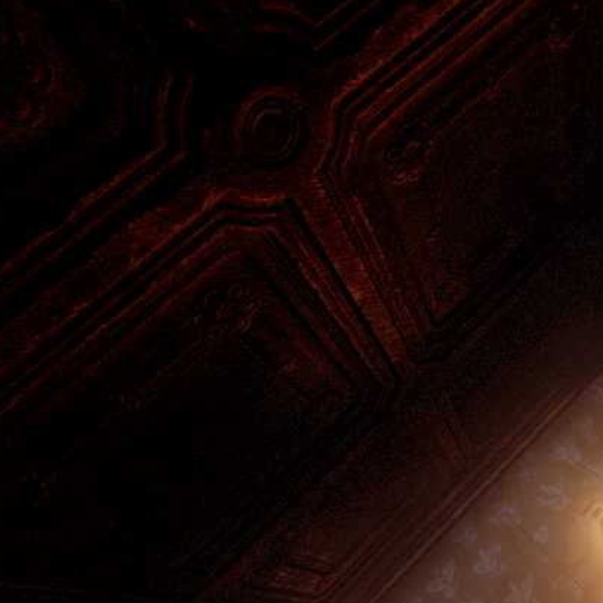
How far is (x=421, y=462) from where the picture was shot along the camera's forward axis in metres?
3.44

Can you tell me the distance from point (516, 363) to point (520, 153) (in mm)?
1880

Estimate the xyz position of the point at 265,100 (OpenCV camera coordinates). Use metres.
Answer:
(-0.09, -0.57, 1.39)

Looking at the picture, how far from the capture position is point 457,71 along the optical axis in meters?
1.70

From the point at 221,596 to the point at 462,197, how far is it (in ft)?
8.50

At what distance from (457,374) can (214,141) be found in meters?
2.24

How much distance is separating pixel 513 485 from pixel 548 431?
2.00 ft

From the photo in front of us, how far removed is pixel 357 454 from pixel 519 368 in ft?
5.31

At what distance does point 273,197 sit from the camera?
1.57m

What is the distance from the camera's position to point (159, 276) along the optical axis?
1.51m

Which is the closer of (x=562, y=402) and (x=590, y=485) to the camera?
(x=590, y=485)

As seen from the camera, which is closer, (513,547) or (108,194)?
(108,194)

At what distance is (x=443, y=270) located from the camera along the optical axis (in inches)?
90.6

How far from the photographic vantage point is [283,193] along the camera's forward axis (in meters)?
1.58

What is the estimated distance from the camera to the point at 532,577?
3.64 m

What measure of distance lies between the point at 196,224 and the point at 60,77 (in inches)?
19.1

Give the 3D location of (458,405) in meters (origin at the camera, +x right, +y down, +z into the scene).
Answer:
(1.14, 0.74, 3.27)

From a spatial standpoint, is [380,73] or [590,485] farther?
[590,485]

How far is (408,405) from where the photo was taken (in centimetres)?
284

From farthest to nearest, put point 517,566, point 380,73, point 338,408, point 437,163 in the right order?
point 517,566 → point 338,408 → point 437,163 → point 380,73

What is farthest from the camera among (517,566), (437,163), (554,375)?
(554,375)

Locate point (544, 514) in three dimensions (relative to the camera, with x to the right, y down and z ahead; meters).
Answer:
(2.12, 1.86, 3.84)

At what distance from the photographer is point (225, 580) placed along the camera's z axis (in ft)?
8.91
